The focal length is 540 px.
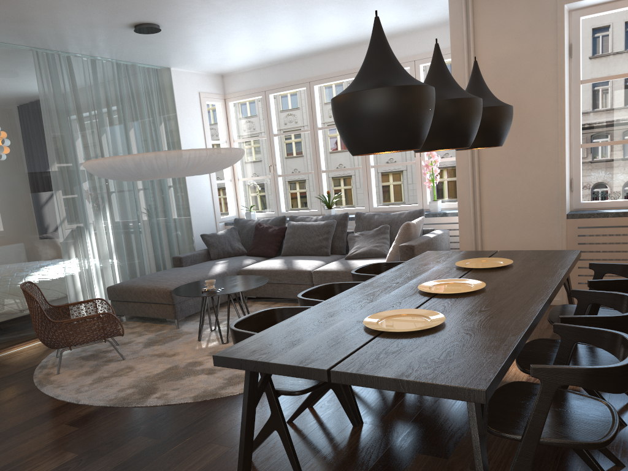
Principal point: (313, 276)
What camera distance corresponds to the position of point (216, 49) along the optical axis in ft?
19.6

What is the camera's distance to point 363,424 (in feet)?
9.66

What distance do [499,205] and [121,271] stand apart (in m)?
4.05

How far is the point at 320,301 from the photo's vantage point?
298 cm

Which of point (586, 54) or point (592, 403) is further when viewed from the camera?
point (586, 54)

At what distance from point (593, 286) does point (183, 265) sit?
15.2ft

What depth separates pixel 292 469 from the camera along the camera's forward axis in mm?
2560

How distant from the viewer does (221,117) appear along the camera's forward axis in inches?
1011

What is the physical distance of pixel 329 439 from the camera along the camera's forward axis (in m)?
2.81

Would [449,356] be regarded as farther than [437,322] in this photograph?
No

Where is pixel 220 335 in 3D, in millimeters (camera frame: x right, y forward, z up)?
(-795, 4612, -501)

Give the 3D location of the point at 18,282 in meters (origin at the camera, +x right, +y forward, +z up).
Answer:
(-2.77, 5.08, -0.06)

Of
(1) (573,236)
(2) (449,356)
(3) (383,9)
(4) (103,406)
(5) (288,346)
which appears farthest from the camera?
(3) (383,9)

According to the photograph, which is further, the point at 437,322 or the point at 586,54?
the point at 586,54

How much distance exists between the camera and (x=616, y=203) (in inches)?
183

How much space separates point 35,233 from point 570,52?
201 inches

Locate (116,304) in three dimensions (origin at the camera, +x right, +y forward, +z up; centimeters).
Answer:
(-206, 566, -29)

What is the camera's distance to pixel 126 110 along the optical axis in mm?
6087

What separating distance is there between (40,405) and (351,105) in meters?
2.99

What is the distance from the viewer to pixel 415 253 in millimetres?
4872

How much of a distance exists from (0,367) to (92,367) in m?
0.93

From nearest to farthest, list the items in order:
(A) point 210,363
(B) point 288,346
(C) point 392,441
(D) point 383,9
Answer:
(B) point 288,346, (C) point 392,441, (A) point 210,363, (D) point 383,9

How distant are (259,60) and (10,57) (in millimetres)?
2811
